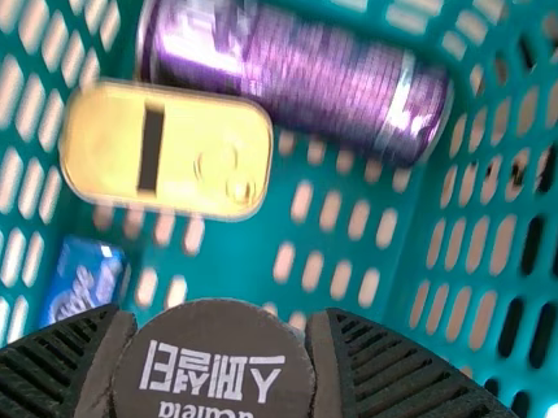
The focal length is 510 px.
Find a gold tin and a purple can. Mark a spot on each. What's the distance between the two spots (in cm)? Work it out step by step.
Gold tin: at (143, 146), depth ~ 24.6 cm
Purple can: at (365, 96), depth ~ 24.5 cm
Offset across the image ~ 11.0 cm
Depth offset = 24.6 - 24.5 = 0.1 cm
Straight-line distance = sqrt(offset across the image**2 + depth offset**2) = sqrt(11.0**2 + 0.1**2) = 11.0 cm
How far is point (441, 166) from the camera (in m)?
0.289
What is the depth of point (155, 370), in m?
0.098
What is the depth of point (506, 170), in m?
0.230
